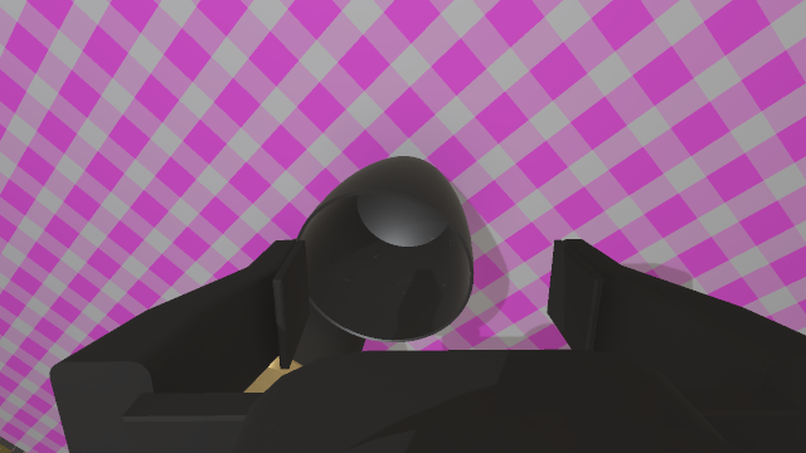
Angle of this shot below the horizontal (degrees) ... 60
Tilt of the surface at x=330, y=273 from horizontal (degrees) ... 84
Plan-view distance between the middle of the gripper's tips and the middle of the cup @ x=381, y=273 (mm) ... 46
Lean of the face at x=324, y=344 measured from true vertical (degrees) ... 0
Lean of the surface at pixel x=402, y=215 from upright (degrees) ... 90
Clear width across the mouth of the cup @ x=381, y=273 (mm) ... 78
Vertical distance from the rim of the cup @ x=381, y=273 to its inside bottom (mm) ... 70
